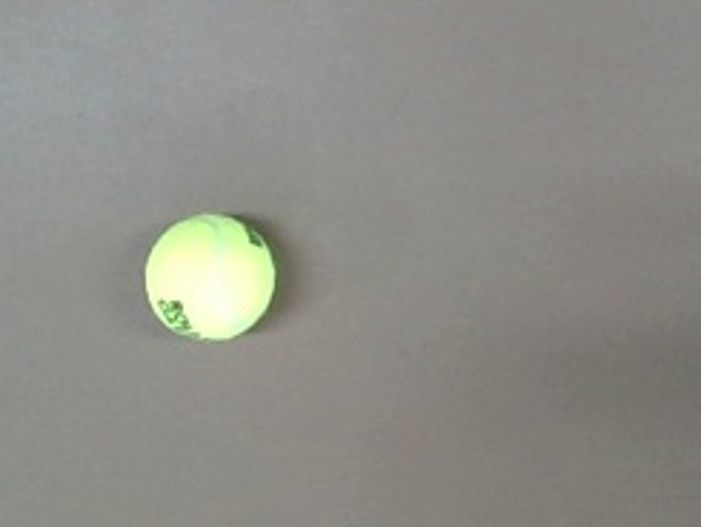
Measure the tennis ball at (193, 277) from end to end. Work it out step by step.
Physical span ≈ 6.8 cm
Opposite edges: (147, 277), (276, 277)
Apparent span = 276 − 147 = 129 px
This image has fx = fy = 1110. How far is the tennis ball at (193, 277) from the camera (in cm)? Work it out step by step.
Depth = focal length × physical span ÷ apparent span = 1110 × 6.8 ÷ 129 = 58.5 cm
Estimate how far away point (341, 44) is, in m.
0.622
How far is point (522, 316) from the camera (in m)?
0.631
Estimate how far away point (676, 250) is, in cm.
62.5
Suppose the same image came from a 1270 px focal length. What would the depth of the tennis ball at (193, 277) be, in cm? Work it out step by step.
Depth = focal length × physical span ÷ apparent span = 1270 × 6.8 ÷ 129 = 66.9 cm
